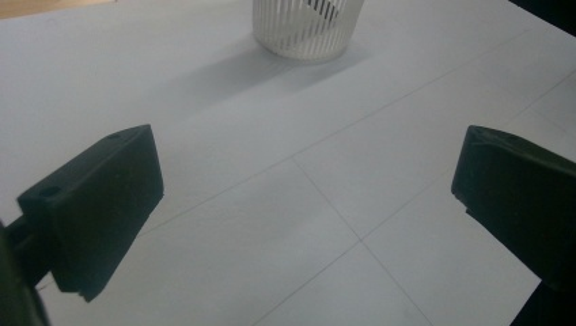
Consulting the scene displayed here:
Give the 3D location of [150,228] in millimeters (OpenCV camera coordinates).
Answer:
(-99, 47, 211)

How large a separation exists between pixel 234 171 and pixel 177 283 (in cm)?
9.5

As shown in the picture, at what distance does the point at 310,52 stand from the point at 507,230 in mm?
296

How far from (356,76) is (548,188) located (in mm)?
302

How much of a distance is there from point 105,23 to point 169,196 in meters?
0.241

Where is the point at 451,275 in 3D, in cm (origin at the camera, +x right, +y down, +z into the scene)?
(12.7, 8.7, 22.7)

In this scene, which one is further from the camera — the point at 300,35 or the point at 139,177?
the point at 300,35

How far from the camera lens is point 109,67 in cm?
29.4

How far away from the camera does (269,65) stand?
13.11 inches

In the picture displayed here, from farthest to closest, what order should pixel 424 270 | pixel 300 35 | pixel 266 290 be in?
pixel 300 35, pixel 424 270, pixel 266 290

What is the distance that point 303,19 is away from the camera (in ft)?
0.972

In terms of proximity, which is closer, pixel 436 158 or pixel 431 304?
pixel 431 304

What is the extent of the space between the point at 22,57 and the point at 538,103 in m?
0.580

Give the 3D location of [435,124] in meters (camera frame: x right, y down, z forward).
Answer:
(0.160, -0.042, 0.319)

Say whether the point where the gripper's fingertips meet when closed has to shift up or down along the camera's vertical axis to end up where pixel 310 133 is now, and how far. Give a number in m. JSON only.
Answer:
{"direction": "up", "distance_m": 0.024}

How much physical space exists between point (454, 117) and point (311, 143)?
176 mm

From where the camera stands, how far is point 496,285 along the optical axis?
0.748ft

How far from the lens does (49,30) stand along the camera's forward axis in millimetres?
311

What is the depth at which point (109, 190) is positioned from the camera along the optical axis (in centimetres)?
6.5

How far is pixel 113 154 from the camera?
6.7 centimetres

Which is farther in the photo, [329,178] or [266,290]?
[329,178]

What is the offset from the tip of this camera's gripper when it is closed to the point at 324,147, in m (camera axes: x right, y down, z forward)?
(0.029, -0.010, 0.171)

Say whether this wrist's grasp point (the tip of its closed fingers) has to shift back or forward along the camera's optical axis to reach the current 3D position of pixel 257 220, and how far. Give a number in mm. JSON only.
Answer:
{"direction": "forward", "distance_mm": 120}

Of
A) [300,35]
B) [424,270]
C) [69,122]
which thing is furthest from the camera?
[300,35]

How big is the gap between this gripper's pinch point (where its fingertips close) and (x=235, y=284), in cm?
13.3

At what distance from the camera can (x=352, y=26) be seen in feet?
1.106

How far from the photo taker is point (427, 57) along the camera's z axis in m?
0.388
